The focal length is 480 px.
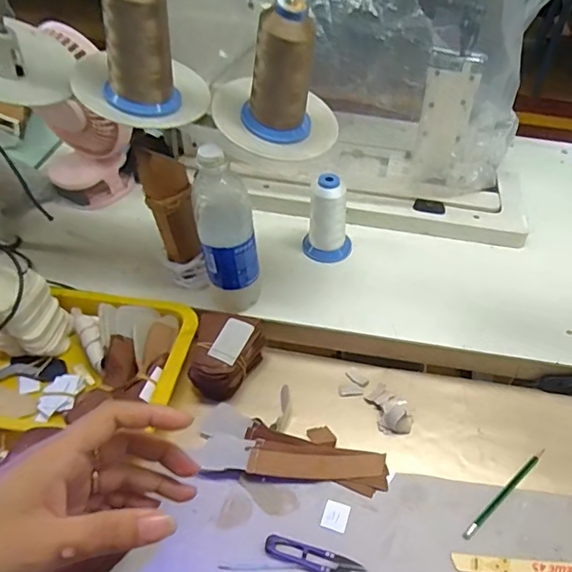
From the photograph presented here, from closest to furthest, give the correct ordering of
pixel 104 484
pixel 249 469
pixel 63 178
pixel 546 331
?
pixel 104 484 → pixel 249 469 → pixel 546 331 → pixel 63 178

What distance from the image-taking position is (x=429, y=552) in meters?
0.43

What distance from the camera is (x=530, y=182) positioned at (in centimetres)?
83.2

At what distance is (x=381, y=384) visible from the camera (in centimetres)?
57.7

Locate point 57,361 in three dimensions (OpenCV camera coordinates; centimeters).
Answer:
(-27.4, 9.9, 62.4)

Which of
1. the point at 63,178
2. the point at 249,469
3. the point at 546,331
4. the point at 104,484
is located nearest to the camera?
the point at 104,484

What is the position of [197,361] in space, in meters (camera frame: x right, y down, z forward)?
(-0.096, 0.089, 0.549)

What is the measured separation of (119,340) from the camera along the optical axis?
59.1cm

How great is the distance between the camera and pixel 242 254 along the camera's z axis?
1.900 ft

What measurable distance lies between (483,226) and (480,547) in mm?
456

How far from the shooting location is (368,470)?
1.622ft

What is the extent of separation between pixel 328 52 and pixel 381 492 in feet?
1.70

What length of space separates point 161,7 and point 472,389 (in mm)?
506

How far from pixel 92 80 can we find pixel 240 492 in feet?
1.41

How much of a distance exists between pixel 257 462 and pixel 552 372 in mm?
375

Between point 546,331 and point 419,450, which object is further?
point 546,331

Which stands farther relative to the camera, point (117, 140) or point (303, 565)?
point (117, 140)

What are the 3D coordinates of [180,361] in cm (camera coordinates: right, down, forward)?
(-12.0, 9.3, 57.8)

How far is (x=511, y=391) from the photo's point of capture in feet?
1.84

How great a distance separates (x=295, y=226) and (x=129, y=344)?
28.7 cm

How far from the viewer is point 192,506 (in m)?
0.48

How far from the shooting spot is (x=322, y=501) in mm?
478

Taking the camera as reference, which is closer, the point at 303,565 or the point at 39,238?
the point at 303,565
